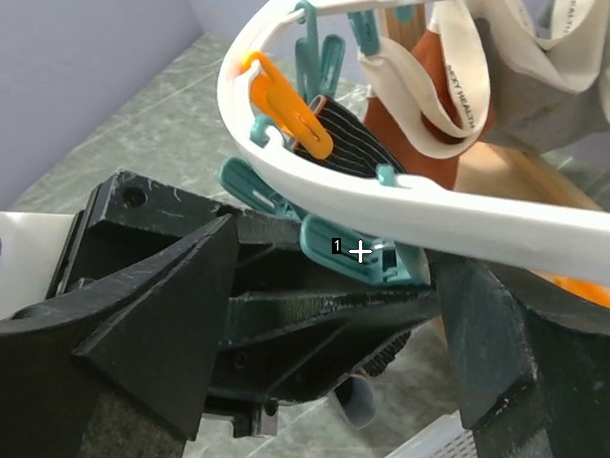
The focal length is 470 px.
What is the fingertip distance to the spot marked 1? roughly 18 mm
